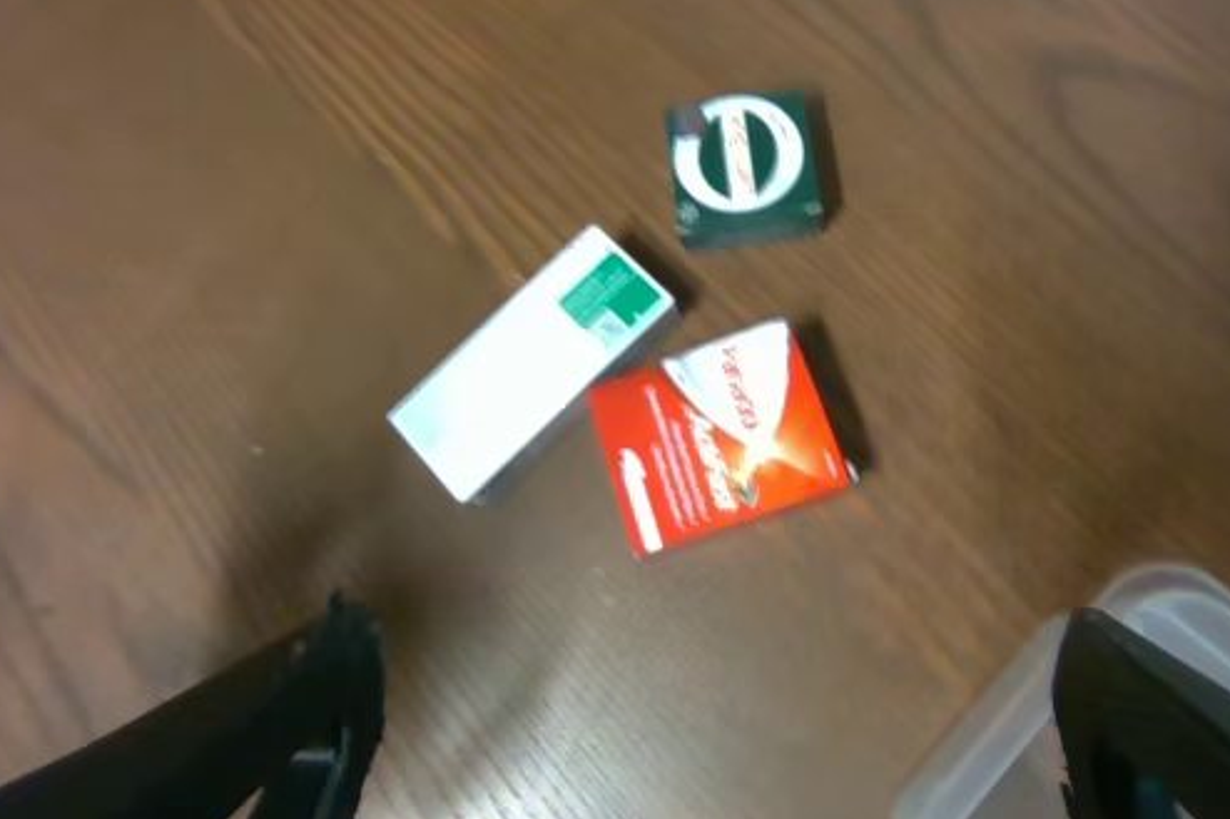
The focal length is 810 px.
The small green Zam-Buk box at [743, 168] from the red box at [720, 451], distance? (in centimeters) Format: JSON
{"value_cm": 12.4}
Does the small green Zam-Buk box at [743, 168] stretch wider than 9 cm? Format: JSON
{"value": false}
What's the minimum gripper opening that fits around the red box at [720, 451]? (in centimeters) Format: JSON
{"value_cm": 8.6}
